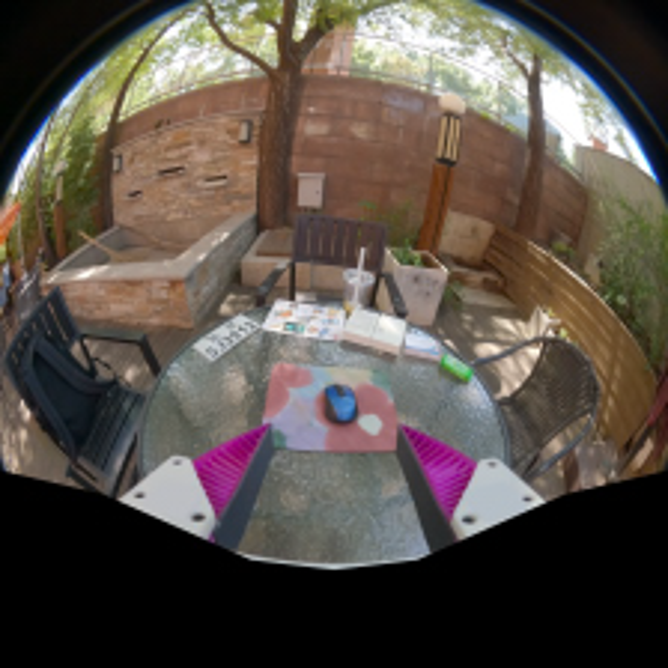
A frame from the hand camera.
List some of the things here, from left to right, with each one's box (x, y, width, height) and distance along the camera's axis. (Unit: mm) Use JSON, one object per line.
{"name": "black chair", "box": [256, 215, 153, 104], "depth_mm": 1284}
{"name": "floral mouse pad", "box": [262, 364, 135, 89], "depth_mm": 487}
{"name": "colorful printed paper", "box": [262, 301, 84, 39], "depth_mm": 710}
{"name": "blue computer mouse", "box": [325, 385, 33, 38], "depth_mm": 456}
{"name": "open book", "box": [343, 310, 63, 45], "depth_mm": 664}
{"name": "white square planter", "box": [376, 248, 71, 77], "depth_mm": 1845}
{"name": "wooden lamp post", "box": [415, 92, 50, 164], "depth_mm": 1701}

